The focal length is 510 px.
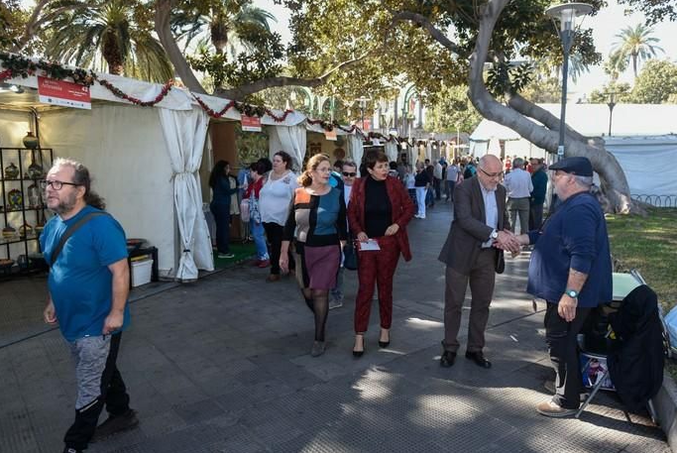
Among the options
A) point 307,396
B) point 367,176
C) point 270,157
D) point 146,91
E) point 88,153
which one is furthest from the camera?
point 270,157

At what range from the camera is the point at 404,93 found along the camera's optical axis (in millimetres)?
23050

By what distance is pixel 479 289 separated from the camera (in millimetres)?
4232

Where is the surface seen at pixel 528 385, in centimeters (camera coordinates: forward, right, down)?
(399, 150, 125)

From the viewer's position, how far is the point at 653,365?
323 centimetres

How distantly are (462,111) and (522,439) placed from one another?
50956 mm

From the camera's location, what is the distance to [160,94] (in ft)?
21.8

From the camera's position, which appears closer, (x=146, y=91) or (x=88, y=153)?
(x=146, y=91)

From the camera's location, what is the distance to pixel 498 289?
703 cm

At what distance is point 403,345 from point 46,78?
4.61 meters

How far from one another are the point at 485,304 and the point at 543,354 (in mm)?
883

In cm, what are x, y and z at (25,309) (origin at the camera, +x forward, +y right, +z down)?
(607, -376, 100)

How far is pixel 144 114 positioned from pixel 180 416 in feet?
16.2

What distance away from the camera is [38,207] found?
8034 mm

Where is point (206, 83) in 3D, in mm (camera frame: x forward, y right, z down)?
(38552, -10043, -10872)

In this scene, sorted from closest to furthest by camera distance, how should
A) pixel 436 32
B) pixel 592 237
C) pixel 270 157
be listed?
pixel 592 237, pixel 270 157, pixel 436 32

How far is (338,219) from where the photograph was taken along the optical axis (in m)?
4.64

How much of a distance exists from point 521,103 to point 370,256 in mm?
10813

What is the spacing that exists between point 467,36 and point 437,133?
4145 cm

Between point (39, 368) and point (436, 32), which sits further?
point (436, 32)

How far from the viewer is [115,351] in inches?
118

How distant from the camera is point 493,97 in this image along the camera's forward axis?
12.9 m

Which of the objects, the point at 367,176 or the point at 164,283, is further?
the point at 164,283
